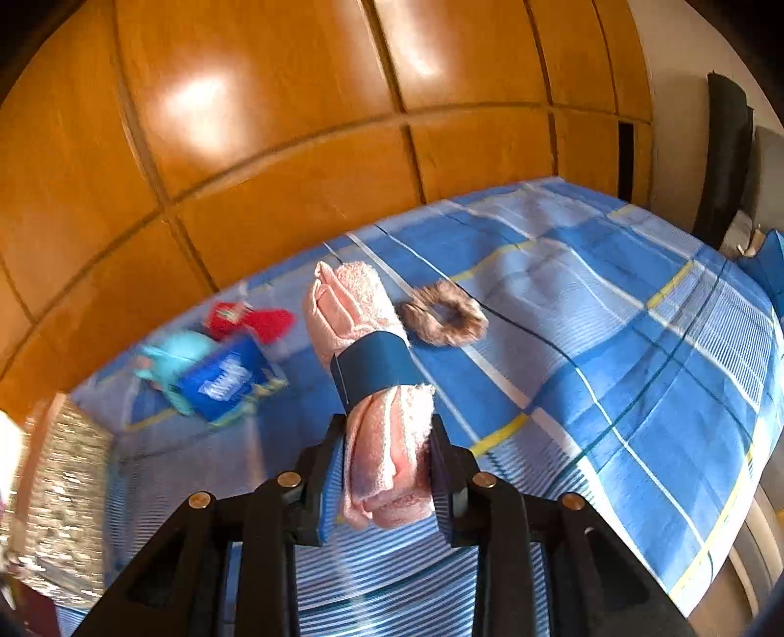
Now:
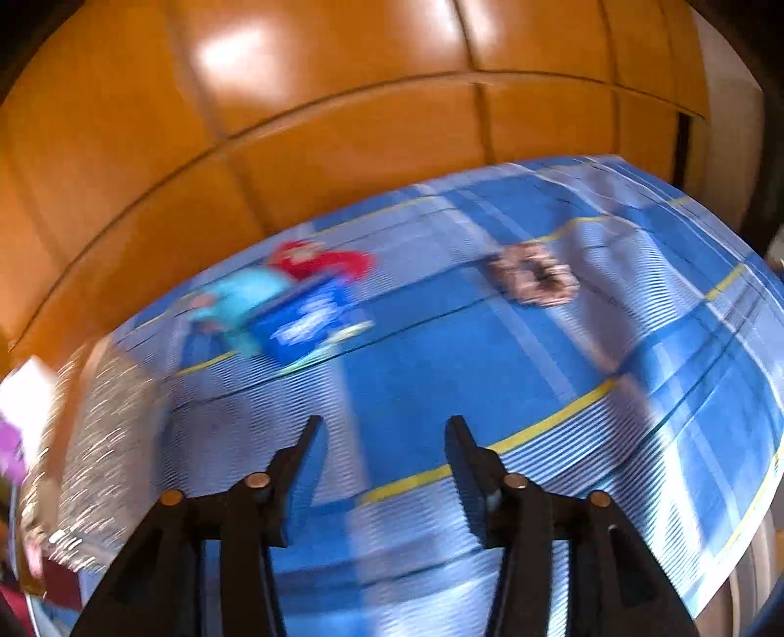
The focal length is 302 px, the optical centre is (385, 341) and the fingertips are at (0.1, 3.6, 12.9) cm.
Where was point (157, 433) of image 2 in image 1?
[112, 480]
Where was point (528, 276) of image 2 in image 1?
[438, 317]
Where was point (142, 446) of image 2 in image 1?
[98, 491]
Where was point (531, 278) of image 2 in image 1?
[441, 319]
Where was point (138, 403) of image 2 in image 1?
[95, 453]
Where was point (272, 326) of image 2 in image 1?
[197, 386]
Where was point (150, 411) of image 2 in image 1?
[106, 461]
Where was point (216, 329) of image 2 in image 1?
[156, 387]
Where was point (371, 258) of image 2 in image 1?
[291, 315]
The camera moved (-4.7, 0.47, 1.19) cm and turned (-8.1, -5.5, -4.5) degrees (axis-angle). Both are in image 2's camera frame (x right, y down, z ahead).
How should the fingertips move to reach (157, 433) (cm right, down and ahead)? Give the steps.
In image 1: (112, 480)
Lens distortion: too large to triangulate
Depth ≈ 18.4 cm
Right of the camera ≈ -18.4 cm
Down from the camera ≈ 7.4 cm
Offset = (right, down, depth) − fingertips = (-18.4, 7.4, 18.4) − (0.1, 3.6, 12.9) = (-18.5, 3.8, 5.5) cm
Would the fingertips close on that exact spot? no
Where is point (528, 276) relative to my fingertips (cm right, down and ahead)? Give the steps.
In image 1: (438, 317)
Lens distortion: too large to triangulate
Depth ≈ 21.1 cm
Right of the camera ≈ 11.0 cm
Down from the camera ≈ -5.1 cm
Offset = (right, down, depth) − fingertips = (11.0, -5.1, 21.1) − (0.1, 3.6, 12.9) = (10.9, -8.7, 8.2) cm
Would the fingertips close on that exact spot? no
